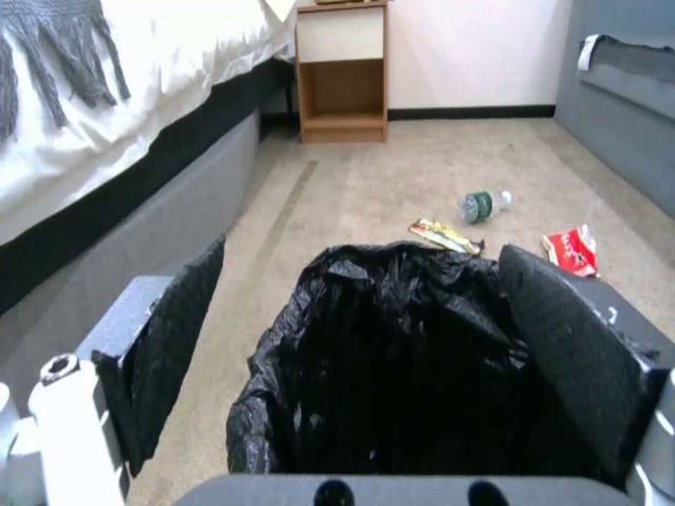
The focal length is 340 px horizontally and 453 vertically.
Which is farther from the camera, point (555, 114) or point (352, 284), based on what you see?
point (555, 114)

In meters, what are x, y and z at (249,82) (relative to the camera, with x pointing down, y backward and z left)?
(-0.450, -1.214, 0.315)

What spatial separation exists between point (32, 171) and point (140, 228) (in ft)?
0.900

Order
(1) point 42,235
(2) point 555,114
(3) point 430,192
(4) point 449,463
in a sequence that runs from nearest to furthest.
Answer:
(4) point 449,463 → (1) point 42,235 → (3) point 430,192 → (2) point 555,114

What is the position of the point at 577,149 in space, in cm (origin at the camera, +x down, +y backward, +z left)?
(-30.7, -136.6, -96.1)

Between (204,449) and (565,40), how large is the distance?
1898 millimetres

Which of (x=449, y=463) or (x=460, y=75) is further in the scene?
(x=460, y=75)

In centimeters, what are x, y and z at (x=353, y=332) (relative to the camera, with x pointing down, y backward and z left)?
(5.5, -31.0, -1.4)

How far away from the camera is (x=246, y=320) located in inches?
28.51

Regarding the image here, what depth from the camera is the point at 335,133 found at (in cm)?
159.1

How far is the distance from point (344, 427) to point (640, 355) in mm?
280

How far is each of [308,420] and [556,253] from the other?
75.9 cm

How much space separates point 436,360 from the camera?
330 millimetres

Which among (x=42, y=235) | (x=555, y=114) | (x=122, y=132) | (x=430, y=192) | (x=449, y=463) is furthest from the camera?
(x=555, y=114)

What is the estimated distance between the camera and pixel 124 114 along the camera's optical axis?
54.7 cm

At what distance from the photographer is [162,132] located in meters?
0.733

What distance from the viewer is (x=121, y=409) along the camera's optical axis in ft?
0.261

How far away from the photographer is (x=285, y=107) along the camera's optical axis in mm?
1857

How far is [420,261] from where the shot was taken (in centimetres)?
32.2

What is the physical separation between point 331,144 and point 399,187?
0.501 metres

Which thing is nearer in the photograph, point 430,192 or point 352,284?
point 352,284

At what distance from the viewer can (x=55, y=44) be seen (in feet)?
1.439

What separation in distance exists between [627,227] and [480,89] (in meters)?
0.983
